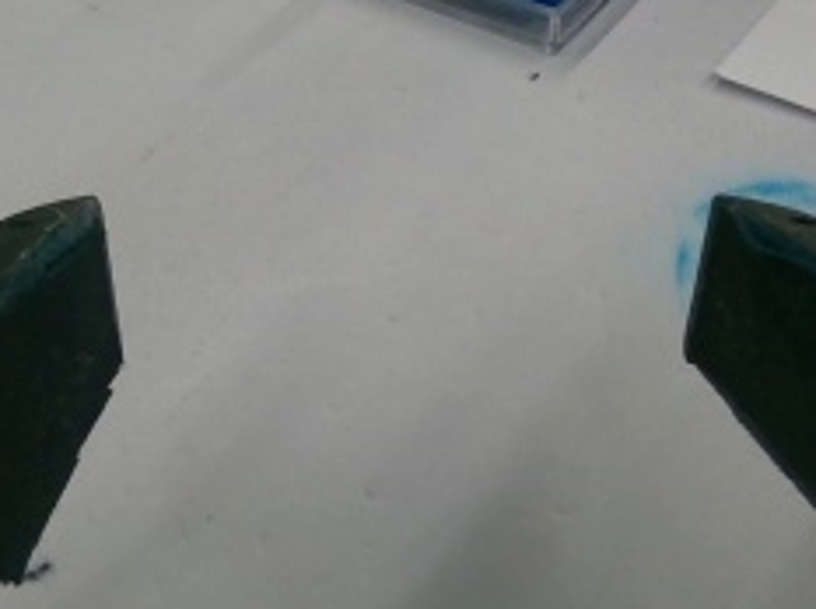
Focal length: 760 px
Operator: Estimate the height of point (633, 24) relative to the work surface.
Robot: It's 0 inches up.
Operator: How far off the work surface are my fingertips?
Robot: The tips are 2 inches up.
